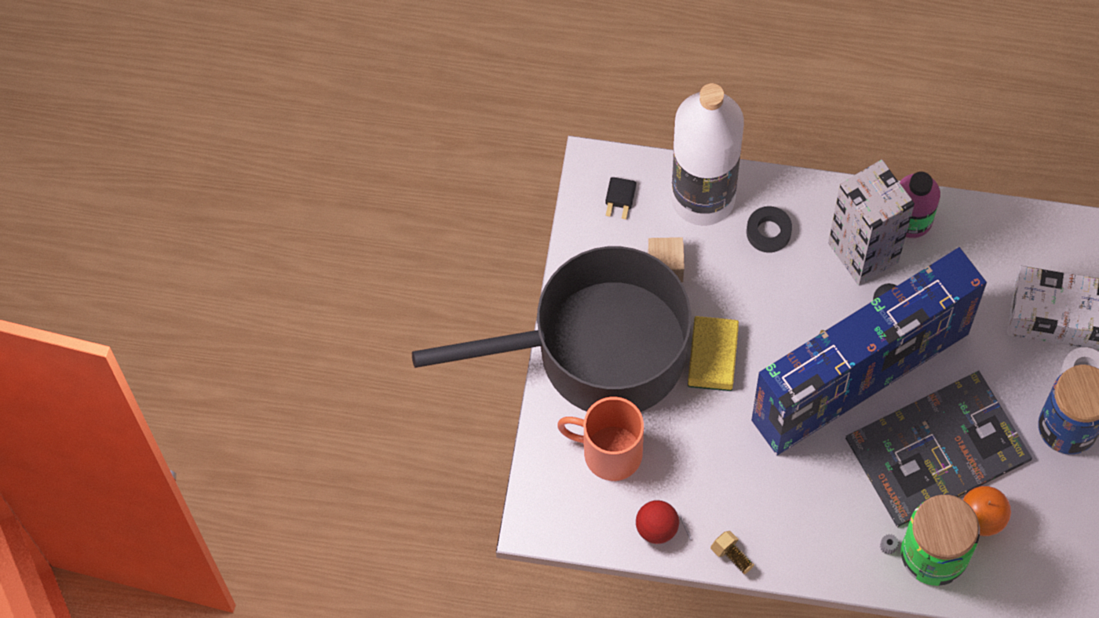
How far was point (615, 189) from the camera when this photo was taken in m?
3.555

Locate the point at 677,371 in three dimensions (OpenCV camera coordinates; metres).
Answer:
(0.167, 0.082, 3.415)

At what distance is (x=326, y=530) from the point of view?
14.060ft

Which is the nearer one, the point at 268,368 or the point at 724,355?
the point at 724,355

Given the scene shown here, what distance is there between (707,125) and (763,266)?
0.293 meters

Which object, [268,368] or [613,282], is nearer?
[613,282]

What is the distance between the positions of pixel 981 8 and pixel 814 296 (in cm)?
129.2

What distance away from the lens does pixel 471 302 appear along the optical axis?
443.1 cm

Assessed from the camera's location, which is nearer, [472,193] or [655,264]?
[655,264]

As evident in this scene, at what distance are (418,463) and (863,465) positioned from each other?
1110 mm

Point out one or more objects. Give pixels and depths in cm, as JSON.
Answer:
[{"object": "pot", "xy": [600, 329], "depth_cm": 349.4}]

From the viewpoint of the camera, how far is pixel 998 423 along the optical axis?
134.97 inches

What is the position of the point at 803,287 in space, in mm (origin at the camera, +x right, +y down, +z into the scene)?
(342, -29, 3516)

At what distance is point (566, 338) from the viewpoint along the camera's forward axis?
3491mm

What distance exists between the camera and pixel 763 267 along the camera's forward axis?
11.573 feet

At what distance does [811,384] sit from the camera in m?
3.267

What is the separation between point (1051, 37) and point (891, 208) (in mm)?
1376

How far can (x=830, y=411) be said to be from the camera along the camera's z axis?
339.4cm
